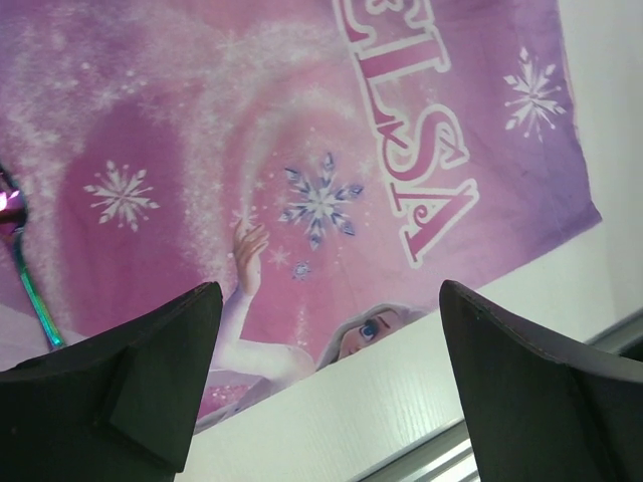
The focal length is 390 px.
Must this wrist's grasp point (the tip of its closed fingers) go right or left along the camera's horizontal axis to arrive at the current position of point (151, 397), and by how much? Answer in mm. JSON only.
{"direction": "left", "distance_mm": 43}

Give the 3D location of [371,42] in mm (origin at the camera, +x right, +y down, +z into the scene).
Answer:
(32, -142, 277)

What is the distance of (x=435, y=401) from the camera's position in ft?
1.172

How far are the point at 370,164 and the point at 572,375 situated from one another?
24.1cm

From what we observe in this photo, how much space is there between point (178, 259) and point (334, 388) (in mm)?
161

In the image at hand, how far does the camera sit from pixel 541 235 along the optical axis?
1.181ft

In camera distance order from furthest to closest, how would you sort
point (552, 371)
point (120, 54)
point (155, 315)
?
point (120, 54) > point (155, 315) > point (552, 371)

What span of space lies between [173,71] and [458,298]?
217 mm

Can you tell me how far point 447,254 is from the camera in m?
0.331

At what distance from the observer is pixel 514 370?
0.288ft

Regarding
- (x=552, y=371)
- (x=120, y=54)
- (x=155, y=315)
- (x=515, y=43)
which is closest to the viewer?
(x=552, y=371)

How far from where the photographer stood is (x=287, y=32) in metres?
0.259

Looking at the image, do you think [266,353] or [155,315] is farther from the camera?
[266,353]

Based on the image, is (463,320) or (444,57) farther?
(444,57)

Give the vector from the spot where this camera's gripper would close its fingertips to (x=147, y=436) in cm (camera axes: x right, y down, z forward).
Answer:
(-4.3, 2.6, -5.8)

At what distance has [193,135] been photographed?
247 millimetres

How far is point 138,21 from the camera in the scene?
232 millimetres

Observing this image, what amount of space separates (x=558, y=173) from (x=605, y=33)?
0.433 ft

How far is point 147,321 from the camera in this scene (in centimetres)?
10.2

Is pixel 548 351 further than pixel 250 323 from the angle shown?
No

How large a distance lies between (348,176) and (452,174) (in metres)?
0.092

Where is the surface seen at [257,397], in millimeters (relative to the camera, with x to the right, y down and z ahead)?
(-52, 117, 295)

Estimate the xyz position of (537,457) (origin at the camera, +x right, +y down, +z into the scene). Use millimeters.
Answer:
(43, 44, 79)

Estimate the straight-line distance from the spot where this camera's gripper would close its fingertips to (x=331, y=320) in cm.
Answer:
16.1

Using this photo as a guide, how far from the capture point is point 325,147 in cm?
27.8

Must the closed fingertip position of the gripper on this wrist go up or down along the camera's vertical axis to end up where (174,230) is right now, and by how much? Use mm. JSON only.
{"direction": "up", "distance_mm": 26}

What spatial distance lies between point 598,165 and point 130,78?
1.335 feet
